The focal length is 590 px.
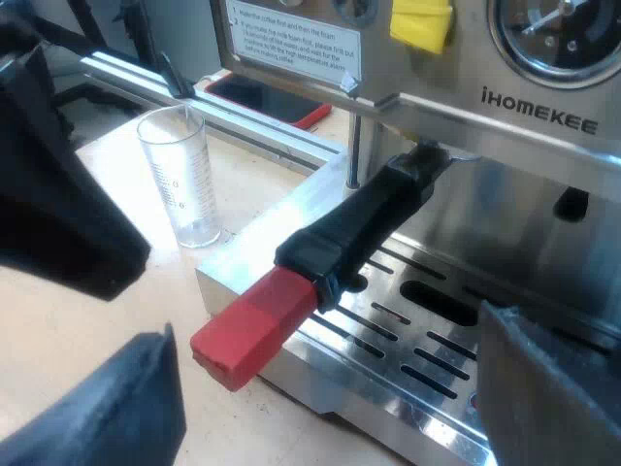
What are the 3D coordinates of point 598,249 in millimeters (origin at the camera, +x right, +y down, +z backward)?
(159, 4, -340)

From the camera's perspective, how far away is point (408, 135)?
246 millimetres

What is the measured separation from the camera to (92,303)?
0.477m

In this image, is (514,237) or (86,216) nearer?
(86,216)

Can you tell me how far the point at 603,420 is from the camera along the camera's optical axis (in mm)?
75

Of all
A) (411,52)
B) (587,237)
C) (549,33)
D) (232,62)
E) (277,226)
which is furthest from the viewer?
(277,226)

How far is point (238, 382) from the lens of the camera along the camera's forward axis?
0.195 meters

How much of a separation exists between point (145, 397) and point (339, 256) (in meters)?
0.142

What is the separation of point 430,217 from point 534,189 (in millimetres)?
80

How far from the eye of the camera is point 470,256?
404 mm

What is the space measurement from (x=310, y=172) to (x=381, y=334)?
0.817ft

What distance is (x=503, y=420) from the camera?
0.105 meters

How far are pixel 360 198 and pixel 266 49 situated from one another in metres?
0.076

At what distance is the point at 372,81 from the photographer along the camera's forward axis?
0.231m

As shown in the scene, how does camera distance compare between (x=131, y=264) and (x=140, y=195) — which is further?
(x=140, y=195)

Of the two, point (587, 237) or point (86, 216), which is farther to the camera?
point (587, 237)

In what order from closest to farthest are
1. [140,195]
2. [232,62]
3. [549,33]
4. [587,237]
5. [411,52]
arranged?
[549,33], [411,52], [232,62], [587,237], [140,195]

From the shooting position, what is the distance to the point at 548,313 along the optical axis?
0.374m

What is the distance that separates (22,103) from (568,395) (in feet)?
0.551

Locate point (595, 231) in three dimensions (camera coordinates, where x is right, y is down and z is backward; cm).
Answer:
(15.5, -0.7, -33.5)

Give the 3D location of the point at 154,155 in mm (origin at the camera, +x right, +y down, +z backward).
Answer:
(-124, -66, -449)

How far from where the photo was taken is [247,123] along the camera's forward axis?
0.619 m

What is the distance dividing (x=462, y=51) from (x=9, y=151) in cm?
14.3
